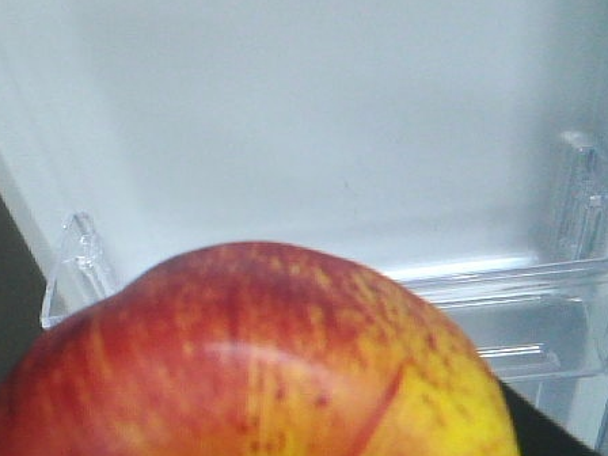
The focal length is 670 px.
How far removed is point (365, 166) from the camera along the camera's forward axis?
367 mm

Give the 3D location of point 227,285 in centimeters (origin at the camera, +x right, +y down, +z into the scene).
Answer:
(-0.9, 0.7, 8.1)

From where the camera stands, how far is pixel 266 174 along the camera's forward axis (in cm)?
36.6

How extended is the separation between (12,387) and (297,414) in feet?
0.114

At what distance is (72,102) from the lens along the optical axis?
1.075ft

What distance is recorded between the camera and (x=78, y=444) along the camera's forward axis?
6.9 cm

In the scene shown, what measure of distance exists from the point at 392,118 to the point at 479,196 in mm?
73

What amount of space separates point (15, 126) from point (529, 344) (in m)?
0.283

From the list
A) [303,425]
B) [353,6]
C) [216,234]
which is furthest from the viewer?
[216,234]

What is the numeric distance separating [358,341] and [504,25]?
282 millimetres

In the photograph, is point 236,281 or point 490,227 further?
point 490,227

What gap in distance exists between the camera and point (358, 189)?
1.234 feet

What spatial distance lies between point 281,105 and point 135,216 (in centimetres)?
10.8

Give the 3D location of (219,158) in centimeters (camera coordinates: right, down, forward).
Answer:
(-4.5, -3.7, 35.7)

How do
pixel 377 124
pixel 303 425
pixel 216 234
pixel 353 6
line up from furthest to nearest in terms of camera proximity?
1. pixel 216 234
2. pixel 377 124
3. pixel 353 6
4. pixel 303 425

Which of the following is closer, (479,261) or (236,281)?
(236,281)

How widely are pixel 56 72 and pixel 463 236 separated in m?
0.240

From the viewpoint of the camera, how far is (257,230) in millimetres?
388

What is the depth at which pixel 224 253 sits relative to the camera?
3.63 inches

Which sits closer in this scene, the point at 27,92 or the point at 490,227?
the point at 27,92

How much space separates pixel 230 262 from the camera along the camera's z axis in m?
0.088

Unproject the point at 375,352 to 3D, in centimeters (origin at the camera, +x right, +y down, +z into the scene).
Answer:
(0.8, 1.4, 7.7)

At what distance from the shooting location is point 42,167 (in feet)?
1.103
